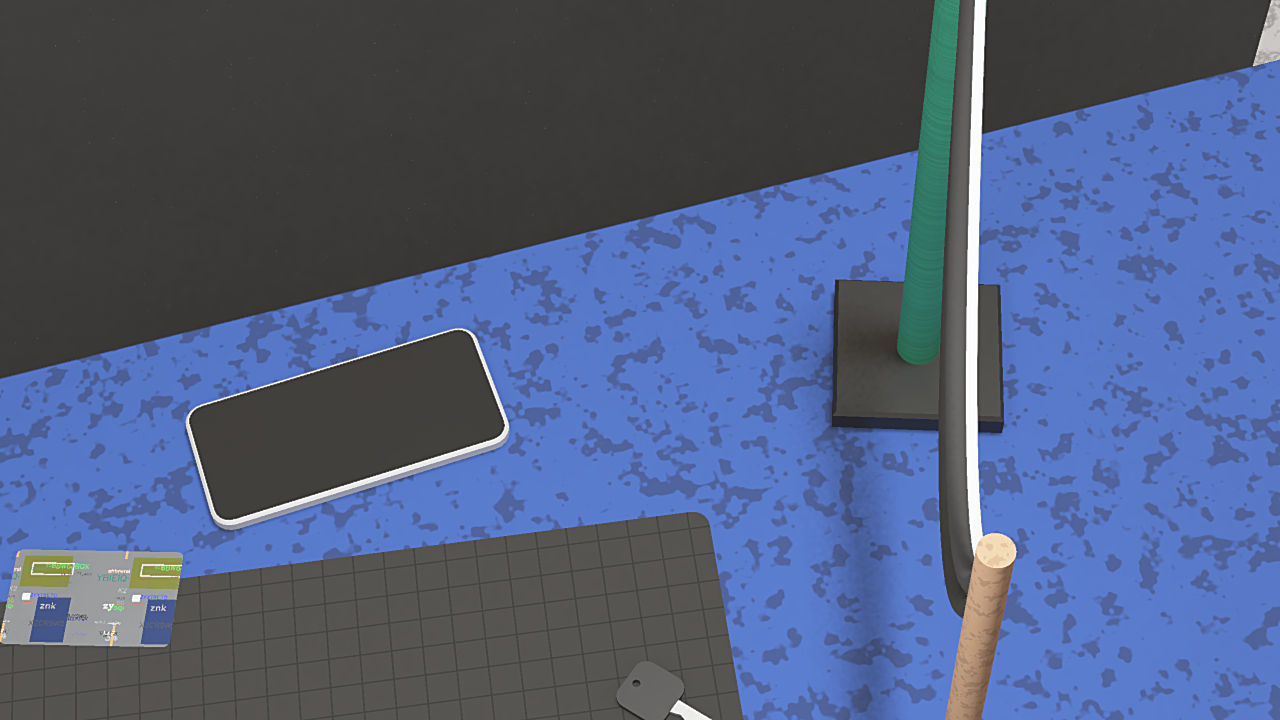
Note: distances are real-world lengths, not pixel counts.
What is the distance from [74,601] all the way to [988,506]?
46.8 cm

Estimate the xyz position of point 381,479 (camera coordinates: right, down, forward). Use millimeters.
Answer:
(-134, 62, 1238)

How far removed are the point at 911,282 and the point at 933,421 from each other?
83mm

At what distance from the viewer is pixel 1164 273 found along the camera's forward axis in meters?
1.30

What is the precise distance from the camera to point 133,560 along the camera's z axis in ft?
4.00

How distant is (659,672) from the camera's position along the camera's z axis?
1.17 metres

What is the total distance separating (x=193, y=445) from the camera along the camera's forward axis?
1.25 m

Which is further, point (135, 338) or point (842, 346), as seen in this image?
point (135, 338)

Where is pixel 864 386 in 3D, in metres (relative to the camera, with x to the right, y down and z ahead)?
(0.118, 0.014, 1.251)

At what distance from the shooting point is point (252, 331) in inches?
51.15

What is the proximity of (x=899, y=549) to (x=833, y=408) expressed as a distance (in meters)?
0.08

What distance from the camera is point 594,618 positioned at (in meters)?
1.20

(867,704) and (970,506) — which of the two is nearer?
(970,506)

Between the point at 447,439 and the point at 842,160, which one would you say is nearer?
the point at 447,439

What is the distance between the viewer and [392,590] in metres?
1.21

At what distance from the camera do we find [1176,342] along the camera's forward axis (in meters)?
1.28

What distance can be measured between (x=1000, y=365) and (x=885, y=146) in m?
0.53
